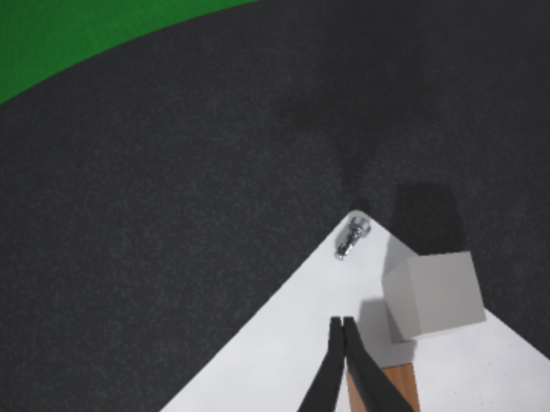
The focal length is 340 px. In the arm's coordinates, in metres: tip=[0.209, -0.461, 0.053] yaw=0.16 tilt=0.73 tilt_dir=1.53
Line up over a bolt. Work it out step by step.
Bolt: pixel (356, 230)
Spot straight below the gripper: (317, 342)
Gap right in the picture ≈ 0.025 m
Gap up in the picture ≈ 0.073 m
Picture right, in the arm's axes = (cos(yaw), sin(yaw)) = (cos(0.16), sin(0.16)) = (0.987, 0.159)
Picture up, in the arm's axes = (-sin(yaw), cos(yaw)) = (-0.159, 0.987)
Move = gap right × picture right + gap up × picture up = 0.025 × (0.987, 0.159) + 0.073 × (-0.159, 0.987) = (0.013, 0.076) m
Goal = tip + move = (0.209, -0.461) + (0.013, 0.076) = (0.222, -0.385) m
Distance to move = √(0.013² + 0.076²) = 0.077 m
Already lined up (within 0.02 m)? 0.077 ≥ 0.02, so no
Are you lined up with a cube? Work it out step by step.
Cube: pixel (432, 297)
Spot straight below the gripper: (317, 342)
Gap right in the picture ≈ 0.057 m
Gap up in the picture ≈ 0.017 m
Picture right, in the arm's axes = (cos(yaw), sin(yaw)) = (cos(0.16), sin(0.16)) = (0.987, 0.159)
Picture up, in the arm's axes = (-sin(yaw), cos(yaw)) = (-0.159, 0.987)
Move = gap right × picture right + gap up × picture up = 0.057 × (0.987, 0.159) + 0.017 × (-0.159, 0.987) = (0.054, 0.026) m
Goal = tip + move = (0.209, -0.461) + (0.054, 0.026) = (0.263, -0.435) m
Distance to move = √(0.054² + 0.026²) = 0.060 m
Lined up (within 0.02 m)? 0.060 ≥ 0.02, so no
